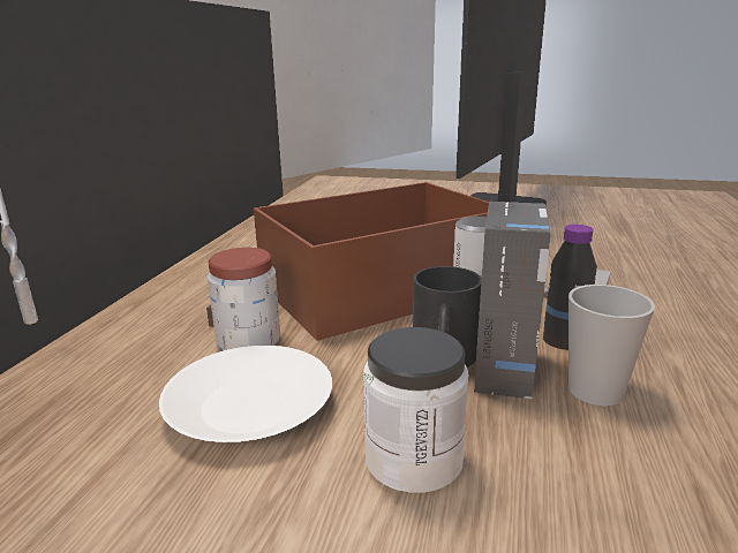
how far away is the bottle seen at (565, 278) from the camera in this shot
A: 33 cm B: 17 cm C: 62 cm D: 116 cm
C
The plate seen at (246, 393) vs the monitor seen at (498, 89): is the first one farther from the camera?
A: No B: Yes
A
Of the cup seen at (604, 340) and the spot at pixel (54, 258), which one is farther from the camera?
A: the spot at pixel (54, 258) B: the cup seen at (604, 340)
A
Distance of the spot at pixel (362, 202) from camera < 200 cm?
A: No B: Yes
B
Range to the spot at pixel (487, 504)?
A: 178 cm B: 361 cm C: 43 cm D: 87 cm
C
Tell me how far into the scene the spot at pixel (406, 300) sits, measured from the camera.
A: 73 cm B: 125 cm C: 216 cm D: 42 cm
A
